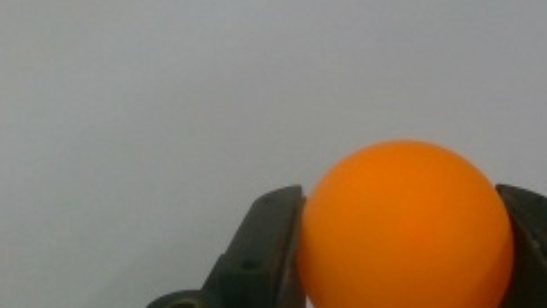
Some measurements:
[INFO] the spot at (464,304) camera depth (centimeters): 6.8
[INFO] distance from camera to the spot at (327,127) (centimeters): 19.5
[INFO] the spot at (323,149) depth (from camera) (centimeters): 18.8
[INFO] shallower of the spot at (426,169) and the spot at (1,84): spot at (426,169)
